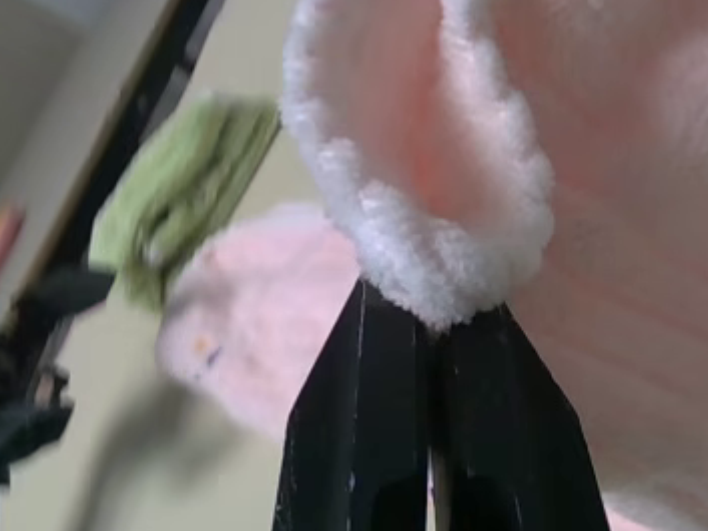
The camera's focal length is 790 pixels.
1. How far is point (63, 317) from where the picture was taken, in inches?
The camera is 16.2 in from point (63, 317).
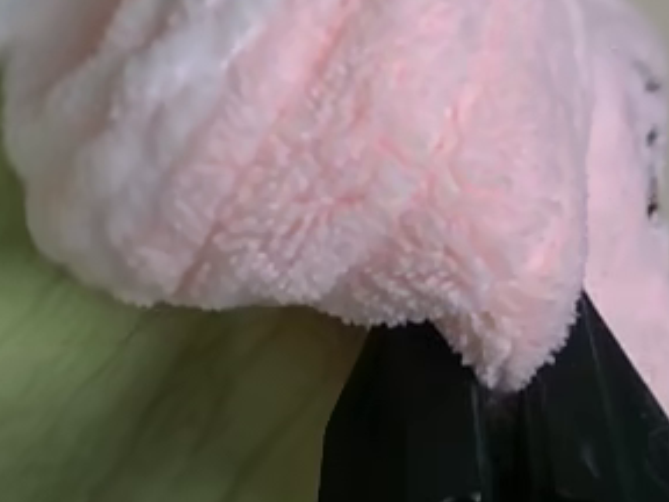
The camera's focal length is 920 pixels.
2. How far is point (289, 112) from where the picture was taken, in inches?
The camera is 3.3 in from point (289, 112).
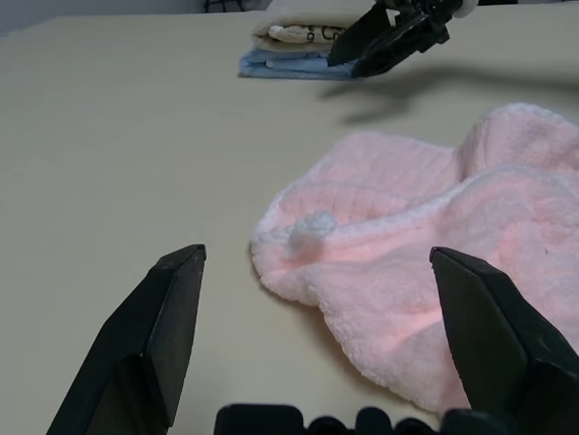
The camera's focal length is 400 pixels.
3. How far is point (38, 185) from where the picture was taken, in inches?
The camera is 14.9 in from point (38, 185).
